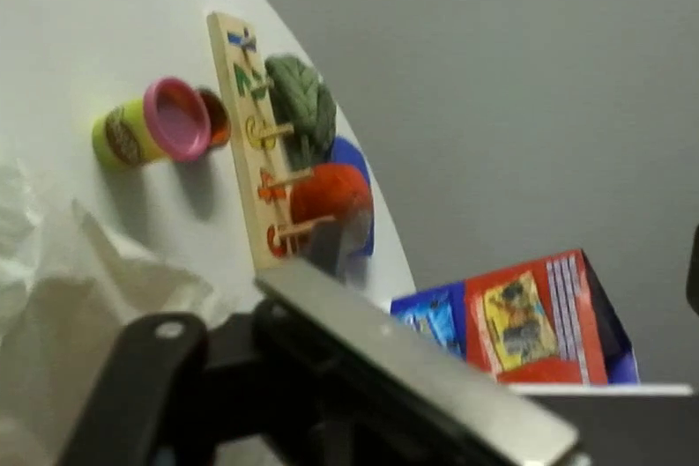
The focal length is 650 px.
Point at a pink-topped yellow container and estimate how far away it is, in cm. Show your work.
Location: (154, 128)
Edges: (146, 89), (154, 161)
Span in the image = √((154 − 146)² + (161 − 89)²) = 72 px
Real span ≈ 4.5 cm
Distance from the camera = focal length × real span ÷ span in the image = 650 × 4.5 ÷ 72 = 40.6 cm
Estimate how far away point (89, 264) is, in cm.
26.5
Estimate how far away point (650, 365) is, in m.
0.971
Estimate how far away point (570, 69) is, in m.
0.918
